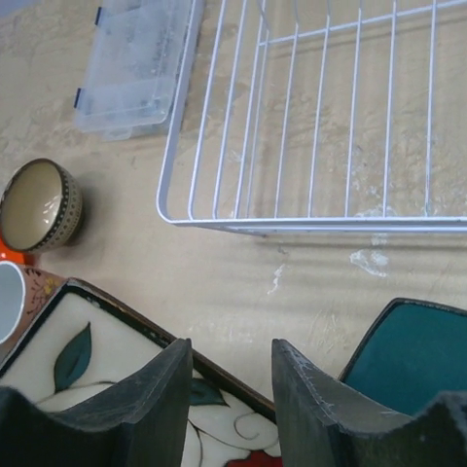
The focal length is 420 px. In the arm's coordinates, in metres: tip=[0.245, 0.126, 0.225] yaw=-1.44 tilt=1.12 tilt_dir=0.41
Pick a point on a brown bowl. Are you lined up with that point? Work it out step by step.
Brown bowl: at (43, 203)
Going straight down, the gripper lands at: (358, 357)
Gap right in the picture ~ -0.324 m
Gap up in the picture ~ 0.175 m
Picture right, in the arm's axes = (cos(yaw), sin(yaw)) = (cos(-1.44), sin(-1.44)) = (0.130, -0.991)
Picture up, in the arm's axes = (-sin(yaw), cos(yaw)) = (0.991, 0.130)
Move = gap right * picture right + gap up * picture up = -0.324 * (0.130, -0.991) + 0.175 * (0.991, 0.130) = (0.131, 0.344) m
Goal = tip + move = (0.245, 0.126) + (0.131, 0.344) = (0.376, 0.470) m
Length of the move = sqrt(0.131**2 + 0.344**2) = 0.368 m
Lined up (within 0.02 m)? 0.368 >= 0.02, so no
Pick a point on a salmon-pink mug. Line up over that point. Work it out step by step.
Salmon-pink mug: at (14, 289)
Going straight down, the gripper lands at: (358, 357)
Gap right in the picture ~ -0.318 m
Gap up in the picture ~ 0.072 m
Picture right, in the arm's axes = (cos(yaw), sin(yaw)) = (cos(-1.44), sin(-1.44)) = (0.130, -0.991)
Picture up, in the arm's axes = (-sin(yaw), cos(yaw)) = (0.991, 0.130)
Move = gap right * picture right + gap up * picture up = -0.318 * (0.130, -0.991) + 0.072 * (0.991, 0.130) = (0.030, 0.324) m
Goal = tip + move = (0.245, 0.126) + (0.030, 0.324) = (0.275, 0.450) m
Length of the move = sqrt(0.030**2 + 0.324**2) = 0.325 m
Lined up already (within 0.02 m)? 0.325 >= 0.02, so no
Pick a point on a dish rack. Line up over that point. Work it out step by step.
Dish rack: at (423, 116)
Going straight down, the gripper lands at: (358, 357)
Gap right in the picture ~ 0.068 m
Gap up in the picture ~ 0.194 m
Picture right, in the arm's axes = (cos(yaw), sin(yaw)) = (cos(-1.44), sin(-1.44)) = (0.130, -0.991)
Picture up, in the arm's axes = (-sin(yaw), cos(yaw)) = (0.991, 0.130)
Move = gap right * picture right + gap up * picture up = 0.068 * (0.130, -0.991) + 0.194 * (0.991, 0.130) = (0.201, -0.042) m
Goal = tip + move = (0.245, 0.126) + (0.201, -0.042) = (0.446, 0.084) m
Length of the move = sqrt(0.201**2 + (-0.042)**2) = 0.205 m
Lined up already (within 0.02 m)? 0.205 >= 0.02, so no
